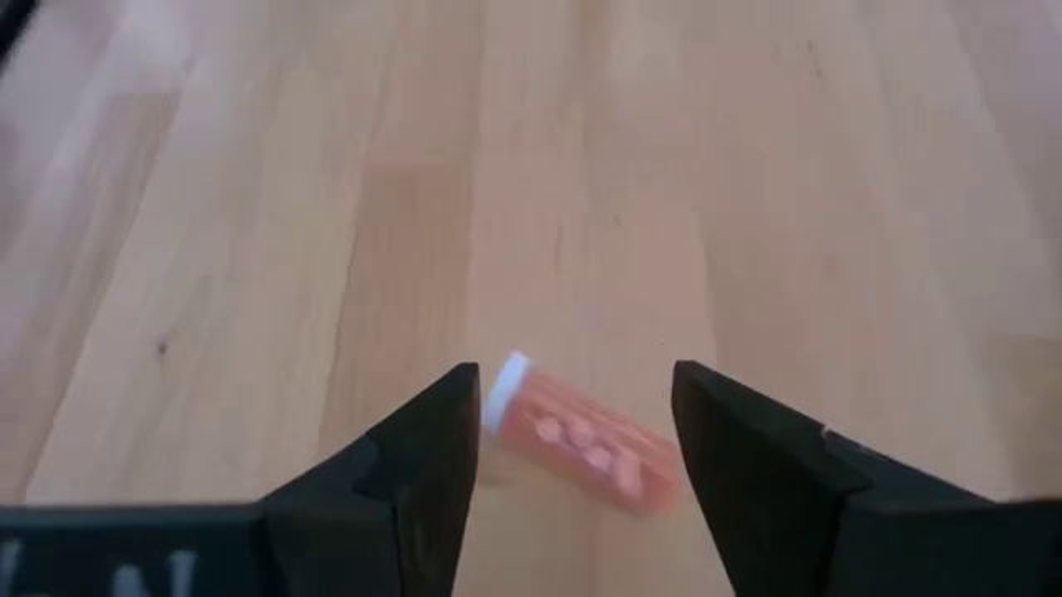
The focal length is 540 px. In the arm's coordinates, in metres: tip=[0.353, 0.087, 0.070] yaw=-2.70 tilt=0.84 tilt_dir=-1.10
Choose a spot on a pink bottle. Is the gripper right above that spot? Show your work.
Pink bottle: pixel (571, 440)
Spot straight below the gripper: (565, 460)
Offset right in the image ≈ 0.002 m
Offset up in the image ≈ 0.007 m
Image right, in the arm's axes = (cos(yaw), sin(yaw)) = (cos(-2.70), sin(-2.70)) = (-0.904, -0.427)
Image up, in the arm's axes = (-sin(yaw), cos(yaw)) = (0.427, -0.904)
Move = offset right · image right + offset up · image up = 0.002 · (-0.904, -0.427) + 0.007 · (0.427, -0.904) = (0.001, -0.007) m
New position = tip + move = (0.353, 0.087) + (0.001, -0.007) = (0.354, 0.080) m
Distance to move = √(0.001² + (-0.007)²) = 0.007 m
Lined up (within 0.02 m)? 0.007 < 0.02, so yes
